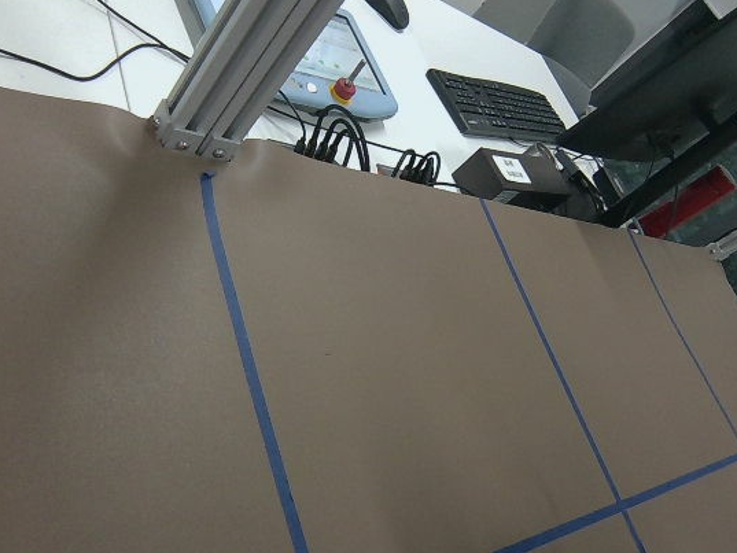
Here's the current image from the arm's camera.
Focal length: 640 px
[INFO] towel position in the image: no towel in view
[INFO] keyboard position in the image: (498, 103)
